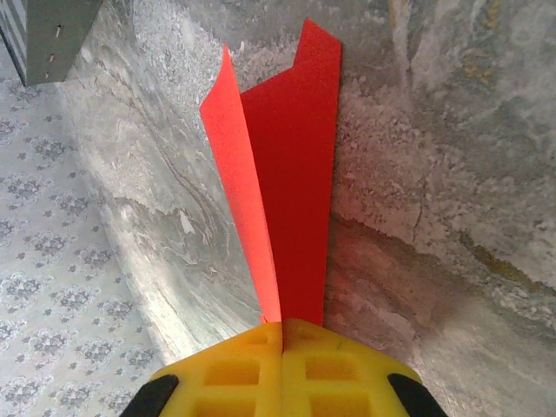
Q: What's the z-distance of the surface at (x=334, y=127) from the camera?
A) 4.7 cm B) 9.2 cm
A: B)
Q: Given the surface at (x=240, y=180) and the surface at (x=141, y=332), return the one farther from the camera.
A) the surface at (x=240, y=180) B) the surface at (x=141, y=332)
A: B)
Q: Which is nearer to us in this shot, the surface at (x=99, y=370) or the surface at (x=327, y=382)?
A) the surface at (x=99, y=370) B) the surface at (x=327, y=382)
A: B)
